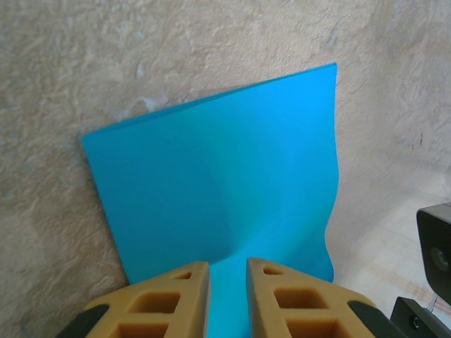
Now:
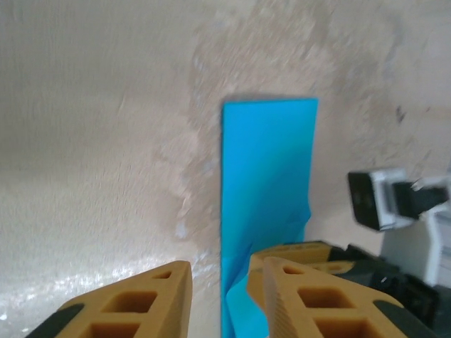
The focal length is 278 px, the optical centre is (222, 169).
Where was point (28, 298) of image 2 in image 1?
out of view
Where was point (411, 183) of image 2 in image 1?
moved
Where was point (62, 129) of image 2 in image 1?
out of view
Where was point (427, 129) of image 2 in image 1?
out of view
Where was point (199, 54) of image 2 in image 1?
out of view
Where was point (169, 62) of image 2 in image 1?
out of view
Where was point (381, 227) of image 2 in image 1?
moved
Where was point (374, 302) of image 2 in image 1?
on the gripper
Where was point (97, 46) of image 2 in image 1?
out of view
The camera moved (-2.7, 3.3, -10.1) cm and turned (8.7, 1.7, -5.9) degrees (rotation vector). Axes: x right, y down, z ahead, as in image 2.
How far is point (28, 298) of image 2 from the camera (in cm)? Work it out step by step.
Same point in image 1: out of view, so can't triangulate
Depth ≈ 11.9 cm
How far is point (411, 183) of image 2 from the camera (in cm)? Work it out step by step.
Same point in image 1: it moved, so can't triangulate
Depth ≈ 17.2 cm
